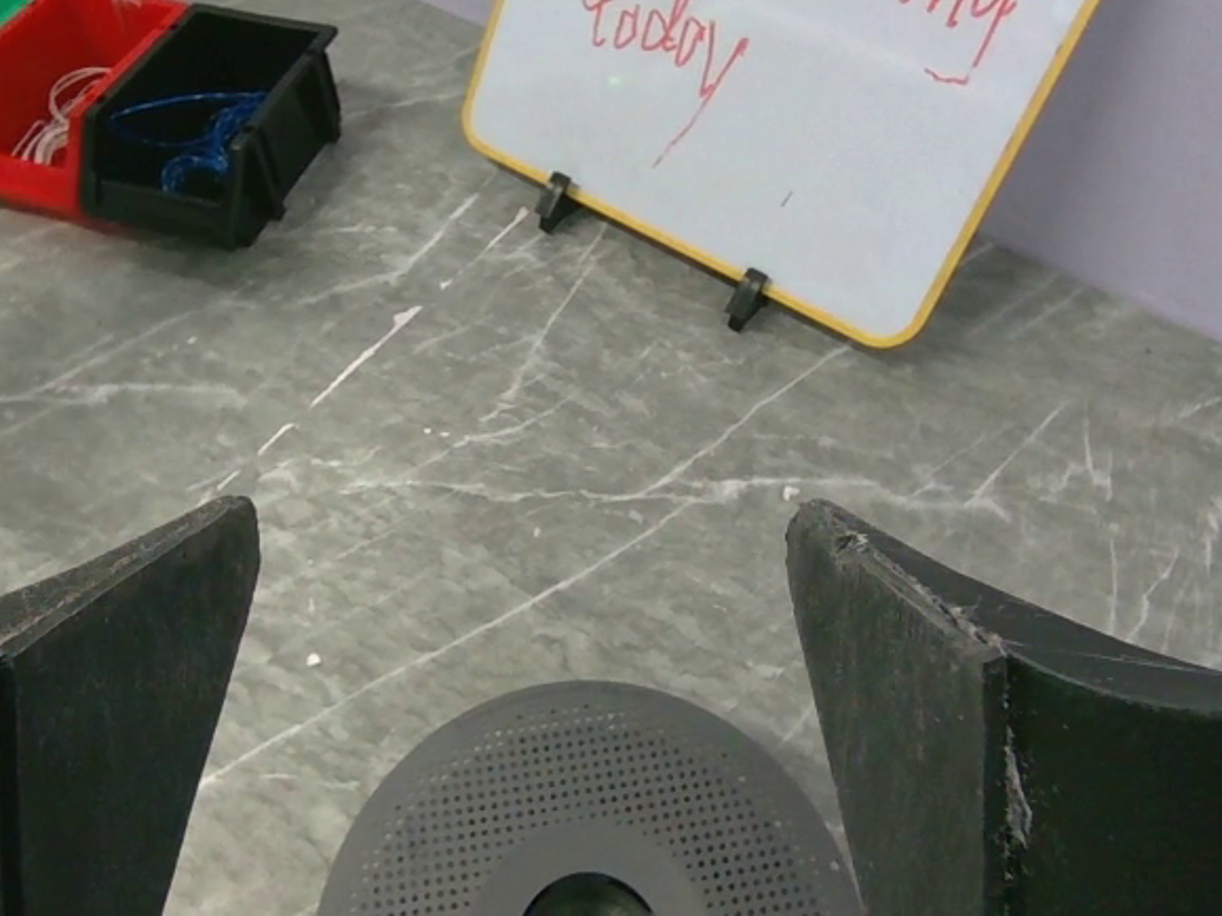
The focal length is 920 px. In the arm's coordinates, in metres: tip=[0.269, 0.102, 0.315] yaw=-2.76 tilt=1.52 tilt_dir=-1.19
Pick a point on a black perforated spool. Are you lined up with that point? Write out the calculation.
Black perforated spool: at (587, 777)
Spot straight below the gripper: (560, 846)
Gap right in the picture ≈ 0.011 m
Gap up in the picture ≈ 0.025 m
Picture right, in the arm's axes = (cos(yaw), sin(yaw)) = (cos(-2.76), sin(-2.76)) = (-0.928, -0.372)
Picture up, in the arm's axes = (-sin(yaw), cos(yaw)) = (0.372, -0.928)
Move = gap right * picture right + gap up * picture up = 0.011 * (-0.928, -0.372) + 0.025 * (0.372, -0.928) = (-0.001, -0.027) m
New position = tip + move = (0.269, 0.102) + (-0.001, -0.027) = (0.268, 0.075) m
Distance to move = sqrt((-0.001)^2 + (-0.027)^2) = 0.027 m
Lined up (within 0.02 m)? 0.027 >= 0.02, so no
